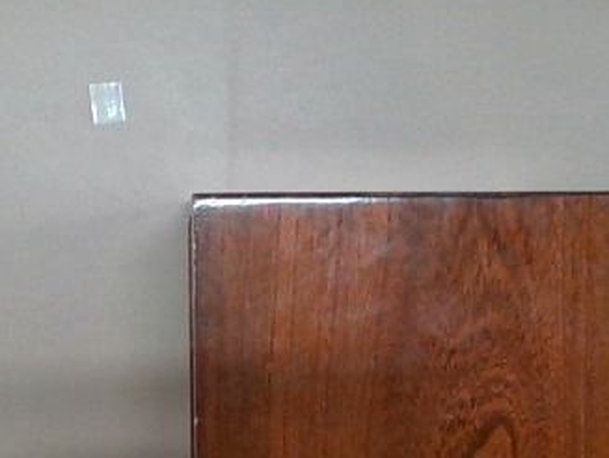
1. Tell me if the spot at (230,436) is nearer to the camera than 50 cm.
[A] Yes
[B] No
A
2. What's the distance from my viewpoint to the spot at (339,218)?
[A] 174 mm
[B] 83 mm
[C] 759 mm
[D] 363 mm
D
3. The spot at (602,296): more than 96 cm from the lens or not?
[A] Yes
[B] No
B
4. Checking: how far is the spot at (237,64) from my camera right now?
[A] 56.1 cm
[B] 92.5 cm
A
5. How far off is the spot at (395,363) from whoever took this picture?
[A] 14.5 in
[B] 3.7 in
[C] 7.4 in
A
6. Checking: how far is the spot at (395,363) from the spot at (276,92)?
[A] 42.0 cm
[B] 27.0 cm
B
